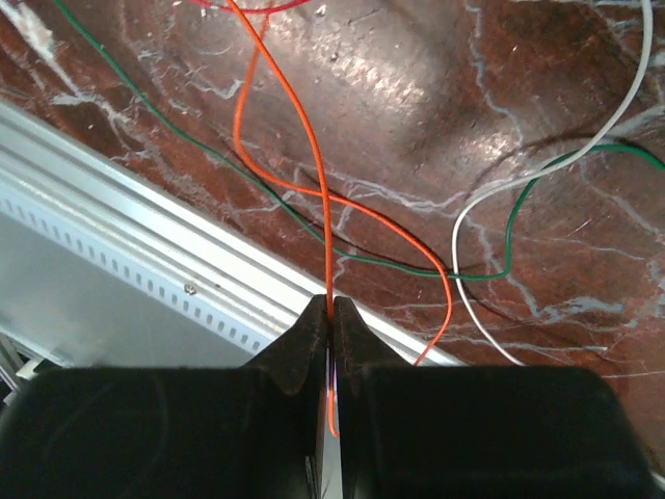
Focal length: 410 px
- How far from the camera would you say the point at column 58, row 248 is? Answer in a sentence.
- Along the camera's viewing axis, the point at column 58, row 248 is 13.8 inches out.
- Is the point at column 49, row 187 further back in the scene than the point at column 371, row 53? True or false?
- true
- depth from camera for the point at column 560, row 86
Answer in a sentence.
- The range from the camera to the point at column 560, row 86 is 5.3 inches.
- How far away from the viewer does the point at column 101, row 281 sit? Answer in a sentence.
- The camera is separated from the point at column 101, row 281 by 14.2 inches.
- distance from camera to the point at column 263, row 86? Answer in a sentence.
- The distance between the lens and the point at column 263, row 86 is 6.9 inches.
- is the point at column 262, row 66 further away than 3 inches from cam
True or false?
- true
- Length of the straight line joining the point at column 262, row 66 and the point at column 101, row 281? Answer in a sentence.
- The Euclidean distance from the point at column 262, row 66 to the point at column 101, row 281 measures 11.0 inches.
